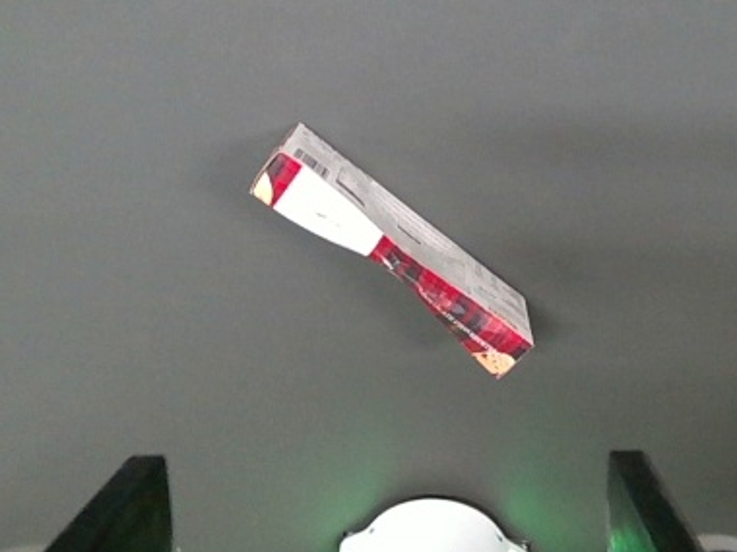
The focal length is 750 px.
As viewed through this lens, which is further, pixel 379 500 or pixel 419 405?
pixel 379 500

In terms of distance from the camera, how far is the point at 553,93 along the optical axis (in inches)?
21.68

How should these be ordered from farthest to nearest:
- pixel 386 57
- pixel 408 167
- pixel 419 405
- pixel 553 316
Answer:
1. pixel 419 405
2. pixel 553 316
3. pixel 408 167
4. pixel 386 57

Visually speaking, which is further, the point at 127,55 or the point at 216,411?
the point at 216,411

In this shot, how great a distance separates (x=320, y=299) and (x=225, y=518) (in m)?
0.28

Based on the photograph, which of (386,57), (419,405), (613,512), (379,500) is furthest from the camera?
(379,500)

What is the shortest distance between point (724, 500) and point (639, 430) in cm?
12.0

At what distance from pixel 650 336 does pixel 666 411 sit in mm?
83

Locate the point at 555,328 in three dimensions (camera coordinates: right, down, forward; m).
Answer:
(0.163, 0.045, 0.646)

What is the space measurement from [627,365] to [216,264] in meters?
0.37

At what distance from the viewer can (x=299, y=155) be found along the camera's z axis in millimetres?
528

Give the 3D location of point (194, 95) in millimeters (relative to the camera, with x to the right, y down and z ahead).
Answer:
(-134, -141, 589)

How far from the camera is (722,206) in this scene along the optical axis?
57.4 cm

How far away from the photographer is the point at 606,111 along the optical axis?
0.55 meters

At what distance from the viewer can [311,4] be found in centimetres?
54.4

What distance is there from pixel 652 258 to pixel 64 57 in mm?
492

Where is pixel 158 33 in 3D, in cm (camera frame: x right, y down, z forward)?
(-15.8, -18.4, 57.0)

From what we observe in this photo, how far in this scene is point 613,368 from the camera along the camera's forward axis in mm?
657

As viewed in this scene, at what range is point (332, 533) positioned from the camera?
31.00 inches

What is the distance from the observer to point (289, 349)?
689mm

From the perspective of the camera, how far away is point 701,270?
1.976 feet

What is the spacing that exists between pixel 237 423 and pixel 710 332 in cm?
43.9

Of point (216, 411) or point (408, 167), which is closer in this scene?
point (408, 167)
